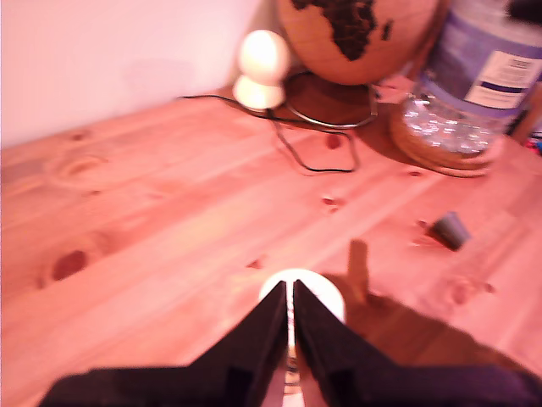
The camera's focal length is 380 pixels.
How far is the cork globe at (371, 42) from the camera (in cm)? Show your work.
Real span ≈ 18.0 cm
Endpoints: (290, 42), (420, 42)
Apparent span = 420 - 290 = 130 px
Depth = focal length * real span / apparent span = 380 * 18.0 / 130 = 52.6 cm
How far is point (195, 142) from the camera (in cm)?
54.5
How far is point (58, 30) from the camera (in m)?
0.438
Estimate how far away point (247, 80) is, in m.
0.600
